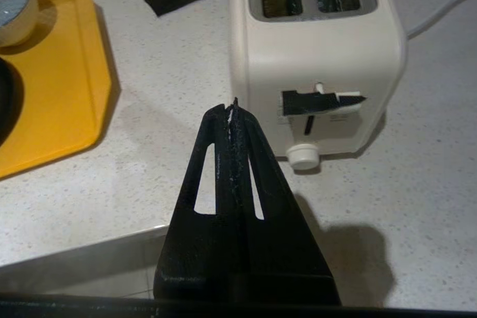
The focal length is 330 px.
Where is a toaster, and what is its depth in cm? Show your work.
Pixel: (316, 54)
Edge pixels: (230, 59), (405, 53)
Apparent span = √((405 − 230)² + (59 − 53)²) = 175 px
Real span ≈ 12.3 cm
Depth = focal length × real span / apparent span = 330 × 12.3 / 175 = 23.2 cm
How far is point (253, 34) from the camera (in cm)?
24.8
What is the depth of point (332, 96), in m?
0.236
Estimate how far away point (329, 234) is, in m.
0.333
